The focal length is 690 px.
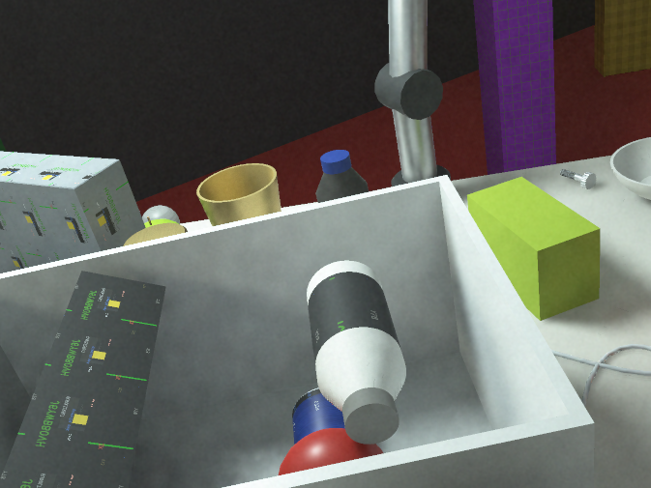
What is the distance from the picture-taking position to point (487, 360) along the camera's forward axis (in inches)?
18.81

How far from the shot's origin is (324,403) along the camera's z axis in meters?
0.501

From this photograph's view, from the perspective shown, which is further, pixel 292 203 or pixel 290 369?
pixel 292 203

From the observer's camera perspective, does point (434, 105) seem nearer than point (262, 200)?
No

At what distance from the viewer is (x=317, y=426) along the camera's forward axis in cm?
48.4

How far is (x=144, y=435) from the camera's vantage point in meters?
0.587

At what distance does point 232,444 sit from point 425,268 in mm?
211

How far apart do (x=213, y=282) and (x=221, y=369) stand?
3.47 inches

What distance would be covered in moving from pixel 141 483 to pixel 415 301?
0.860 ft

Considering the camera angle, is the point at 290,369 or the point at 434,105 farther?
the point at 434,105

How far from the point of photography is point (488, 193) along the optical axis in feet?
2.224

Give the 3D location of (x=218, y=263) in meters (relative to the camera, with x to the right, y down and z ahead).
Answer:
(-0.083, 0.015, 0.531)

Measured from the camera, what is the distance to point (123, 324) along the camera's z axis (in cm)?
46.1

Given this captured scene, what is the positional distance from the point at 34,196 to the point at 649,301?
56.6 centimetres

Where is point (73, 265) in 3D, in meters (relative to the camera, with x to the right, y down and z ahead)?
(-0.190, 0.016, 0.520)

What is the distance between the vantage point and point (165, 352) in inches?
22.40

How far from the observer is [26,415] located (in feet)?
1.221
